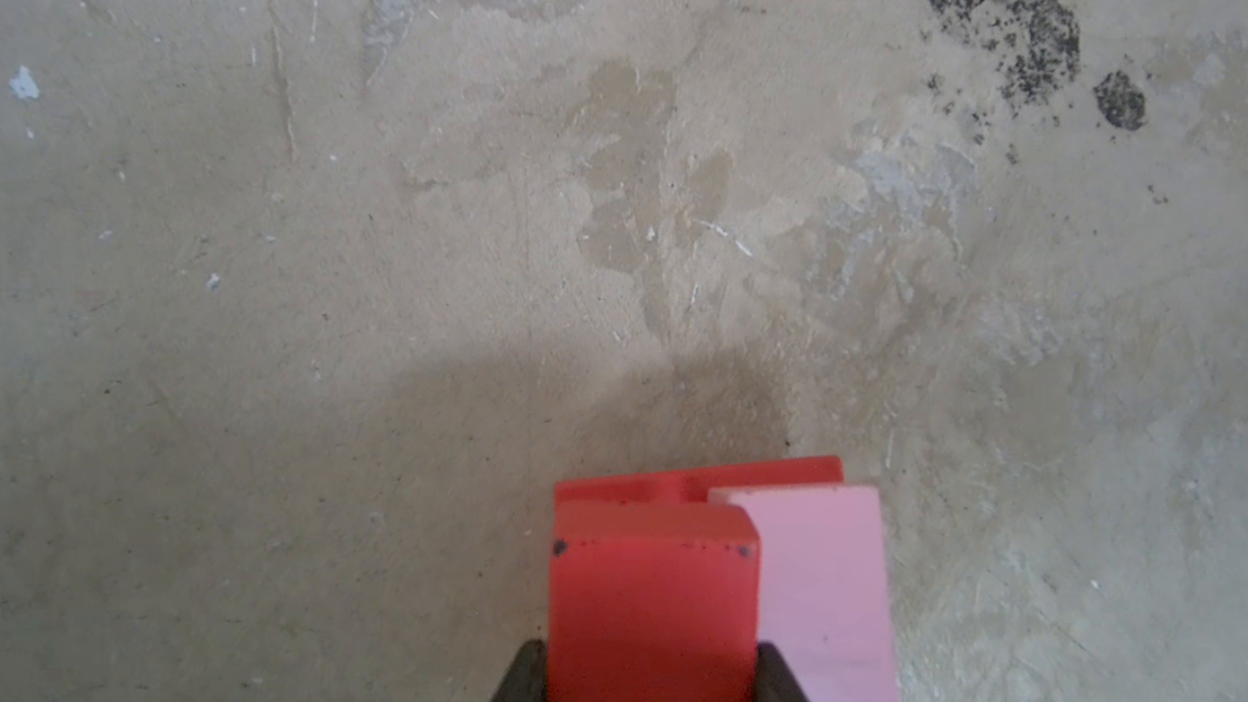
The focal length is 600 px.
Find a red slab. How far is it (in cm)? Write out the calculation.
Position in the image: (653, 571)
Endpoints: (548, 691), (751, 697)
Apparent size = √((751 − 548)² + (697 − 691)²) = 203 px
True size ≈ 2.8 cm
Depth = focal length × true size ÷ apparent size = 600 × 2.8 ÷ 203 = 8.3 cm
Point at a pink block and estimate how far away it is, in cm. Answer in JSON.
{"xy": [821, 526], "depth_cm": 10.8}
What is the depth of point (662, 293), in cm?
16.0
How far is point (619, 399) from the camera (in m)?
0.153
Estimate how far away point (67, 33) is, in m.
0.152
